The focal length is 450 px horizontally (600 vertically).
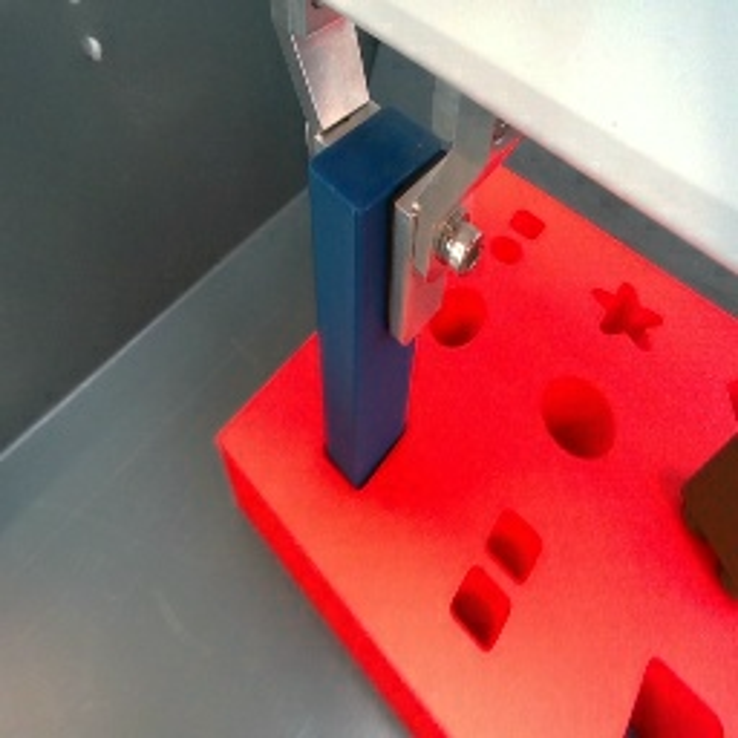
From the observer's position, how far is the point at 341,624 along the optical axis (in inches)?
7.51

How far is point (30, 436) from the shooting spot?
252 millimetres

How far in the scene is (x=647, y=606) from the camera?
17.3 centimetres

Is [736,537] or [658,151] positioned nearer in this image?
[658,151]

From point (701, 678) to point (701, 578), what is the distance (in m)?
0.030

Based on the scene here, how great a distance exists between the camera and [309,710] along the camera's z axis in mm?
197

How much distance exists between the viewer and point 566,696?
15.8 centimetres

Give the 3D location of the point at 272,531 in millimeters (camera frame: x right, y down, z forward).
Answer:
(-41, 57, 208)

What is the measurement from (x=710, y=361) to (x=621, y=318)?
4.5 centimetres

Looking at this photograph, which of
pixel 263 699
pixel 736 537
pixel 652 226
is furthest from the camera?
pixel 652 226

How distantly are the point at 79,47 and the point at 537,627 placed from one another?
290mm

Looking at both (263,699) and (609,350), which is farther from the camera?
(609,350)

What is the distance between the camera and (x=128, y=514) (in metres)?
0.233

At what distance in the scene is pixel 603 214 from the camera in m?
0.301

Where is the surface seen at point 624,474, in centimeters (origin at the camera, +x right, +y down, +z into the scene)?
(11.8, 3.5, 19.9)

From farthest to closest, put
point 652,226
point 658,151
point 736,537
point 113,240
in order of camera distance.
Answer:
point 652,226, point 113,240, point 736,537, point 658,151

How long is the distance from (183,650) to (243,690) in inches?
1.26

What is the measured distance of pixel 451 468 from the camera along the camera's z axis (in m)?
0.197

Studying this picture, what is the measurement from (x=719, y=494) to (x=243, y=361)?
241 mm

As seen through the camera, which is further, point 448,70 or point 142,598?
point 142,598

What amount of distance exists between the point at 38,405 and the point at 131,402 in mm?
49

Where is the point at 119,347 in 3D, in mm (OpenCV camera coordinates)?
(-152, -10, 281)

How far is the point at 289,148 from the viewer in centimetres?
33.9
